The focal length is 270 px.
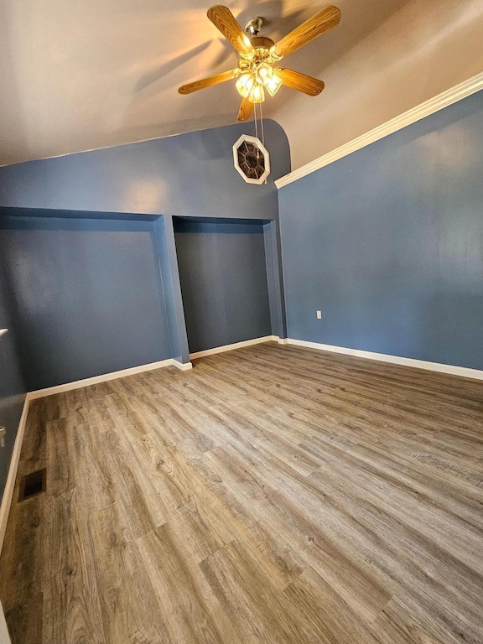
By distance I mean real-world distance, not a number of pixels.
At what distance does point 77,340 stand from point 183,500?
280cm

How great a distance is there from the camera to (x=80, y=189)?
3.01 metres

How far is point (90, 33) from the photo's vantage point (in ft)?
5.49

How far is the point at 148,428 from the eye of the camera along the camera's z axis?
226 centimetres

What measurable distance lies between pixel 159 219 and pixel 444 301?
349cm

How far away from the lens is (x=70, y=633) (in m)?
0.88

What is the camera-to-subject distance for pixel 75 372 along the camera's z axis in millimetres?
3472

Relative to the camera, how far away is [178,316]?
12.4 ft

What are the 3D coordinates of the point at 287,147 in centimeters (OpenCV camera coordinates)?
(76, -292, 458)

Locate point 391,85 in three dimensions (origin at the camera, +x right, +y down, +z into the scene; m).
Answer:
(1.71, -2.71, 3.18)

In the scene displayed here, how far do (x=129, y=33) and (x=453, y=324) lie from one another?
3570mm

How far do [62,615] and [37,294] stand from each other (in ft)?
10.6

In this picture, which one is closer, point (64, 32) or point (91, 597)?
point (91, 597)

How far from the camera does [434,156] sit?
2713 mm

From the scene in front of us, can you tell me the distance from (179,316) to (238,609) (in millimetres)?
3155

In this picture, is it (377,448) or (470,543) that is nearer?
(470,543)

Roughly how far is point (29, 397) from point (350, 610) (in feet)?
12.0

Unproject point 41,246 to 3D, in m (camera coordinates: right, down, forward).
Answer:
(-2.40, -0.91, 3.23)

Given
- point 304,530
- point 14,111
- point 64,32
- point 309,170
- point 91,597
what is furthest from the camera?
point 309,170

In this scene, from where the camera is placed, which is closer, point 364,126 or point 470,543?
point 470,543

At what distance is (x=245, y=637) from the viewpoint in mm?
846

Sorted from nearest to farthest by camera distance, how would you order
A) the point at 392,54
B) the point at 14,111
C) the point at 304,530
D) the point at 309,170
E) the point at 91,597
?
the point at 91,597 < the point at 304,530 < the point at 14,111 < the point at 392,54 < the point at 309,170

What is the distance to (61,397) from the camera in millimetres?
3171
